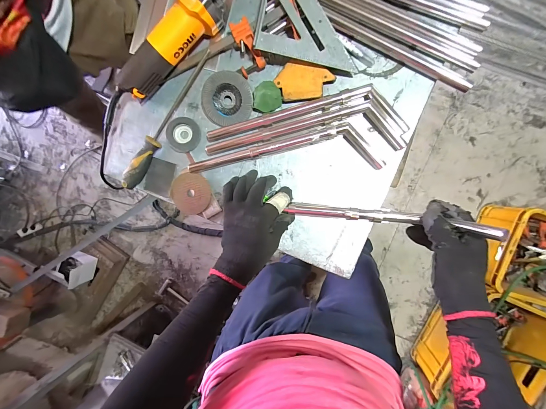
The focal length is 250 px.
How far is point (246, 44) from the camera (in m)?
0.422
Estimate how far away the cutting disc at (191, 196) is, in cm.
48.6
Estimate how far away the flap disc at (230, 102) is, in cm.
45.1
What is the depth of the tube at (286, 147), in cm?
44.4
